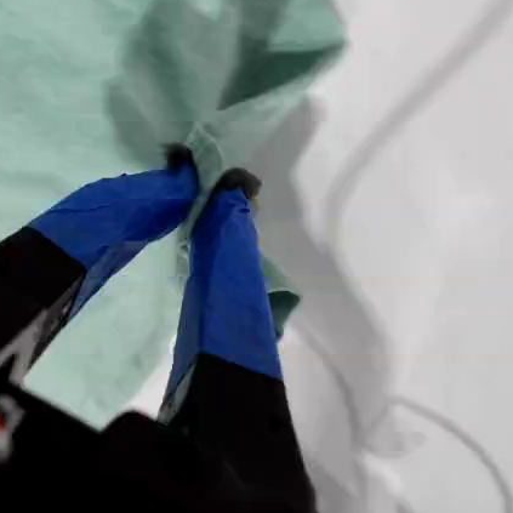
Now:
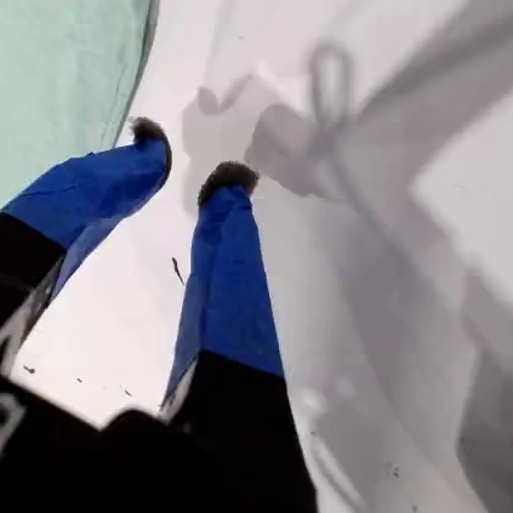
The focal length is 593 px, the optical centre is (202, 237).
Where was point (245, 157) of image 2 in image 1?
hidden
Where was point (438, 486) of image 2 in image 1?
out of view
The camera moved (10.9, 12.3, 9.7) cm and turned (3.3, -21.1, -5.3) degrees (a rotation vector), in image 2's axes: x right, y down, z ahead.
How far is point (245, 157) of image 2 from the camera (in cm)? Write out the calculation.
Same point in image 1: hidden, so can't triangulate
Depth ≈ 19.0 cm
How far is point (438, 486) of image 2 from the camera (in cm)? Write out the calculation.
Same point in image 1: out of view, so can't triangulate
Depth ≈ 17.2 cm
